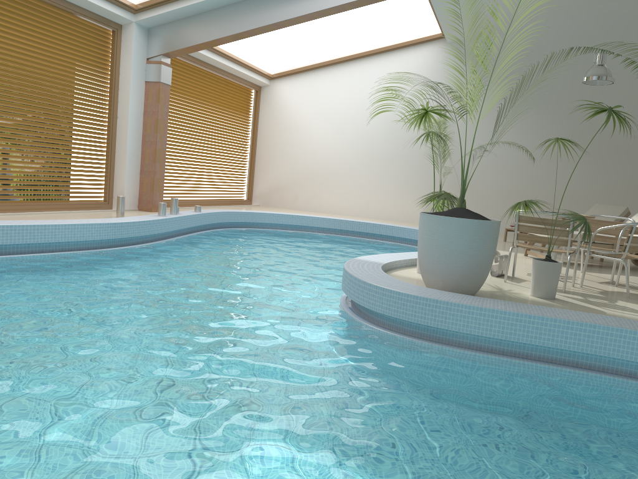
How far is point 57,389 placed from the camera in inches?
103

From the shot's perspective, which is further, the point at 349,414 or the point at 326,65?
the point at 326,65

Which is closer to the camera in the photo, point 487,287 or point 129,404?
point 129,404

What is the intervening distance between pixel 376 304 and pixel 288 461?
2.20 metres

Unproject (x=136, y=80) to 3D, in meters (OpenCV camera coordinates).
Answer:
(-3.02, -2.62, 9.12)

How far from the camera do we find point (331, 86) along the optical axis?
1343 cm

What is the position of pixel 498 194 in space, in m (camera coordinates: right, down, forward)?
(4.01, -1.01, 12.36)

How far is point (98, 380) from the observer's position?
277cm

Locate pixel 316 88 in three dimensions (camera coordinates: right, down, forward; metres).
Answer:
(-0.07, -3.69, 13.55)

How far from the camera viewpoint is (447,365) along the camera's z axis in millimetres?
3538

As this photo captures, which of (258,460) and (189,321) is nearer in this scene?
(258,460)

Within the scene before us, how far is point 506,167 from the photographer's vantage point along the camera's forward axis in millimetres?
12264

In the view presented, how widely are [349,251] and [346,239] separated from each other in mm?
1763

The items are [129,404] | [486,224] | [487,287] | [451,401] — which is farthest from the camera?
[487,287]

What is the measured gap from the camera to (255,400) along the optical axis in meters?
2.71

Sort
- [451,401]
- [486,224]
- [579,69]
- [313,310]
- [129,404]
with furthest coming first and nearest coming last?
1. [579,69]
2. [313,310]
3. [486,224]
4. [451,401]
5. [129,404]

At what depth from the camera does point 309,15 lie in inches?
332

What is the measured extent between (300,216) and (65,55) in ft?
16.5

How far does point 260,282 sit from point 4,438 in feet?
11.7

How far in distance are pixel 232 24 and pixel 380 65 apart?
16.9 feet

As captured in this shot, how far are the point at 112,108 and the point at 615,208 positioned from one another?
28.5 ft

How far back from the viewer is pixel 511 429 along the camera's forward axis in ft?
8.71

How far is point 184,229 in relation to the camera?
8909 millimetres
